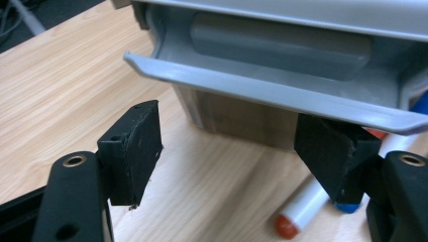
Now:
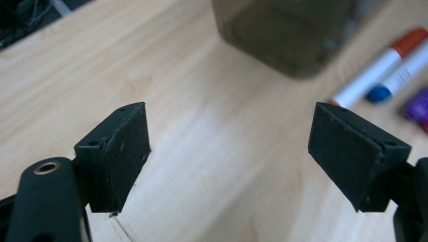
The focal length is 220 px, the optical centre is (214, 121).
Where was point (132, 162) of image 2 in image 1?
on the gripper
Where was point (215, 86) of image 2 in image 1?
hidden
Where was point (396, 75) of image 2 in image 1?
hidden
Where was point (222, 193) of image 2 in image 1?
out of view
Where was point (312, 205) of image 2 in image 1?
out of view
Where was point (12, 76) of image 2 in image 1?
out of view
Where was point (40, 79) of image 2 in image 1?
out of view
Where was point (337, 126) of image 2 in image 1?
on the gripper
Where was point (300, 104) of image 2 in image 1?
[248, 209]
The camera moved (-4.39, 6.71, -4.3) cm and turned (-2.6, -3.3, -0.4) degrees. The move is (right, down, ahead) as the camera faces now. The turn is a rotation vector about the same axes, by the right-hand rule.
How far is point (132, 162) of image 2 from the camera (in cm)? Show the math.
Match in image 1: it moves with the camera, so can't triangulate
Estimated depth ≈ 7.7 cm
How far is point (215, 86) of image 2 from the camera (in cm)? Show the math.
Match in image 1: hidden, so can't triangulate
Estimated depth ≈ 21.0 cm
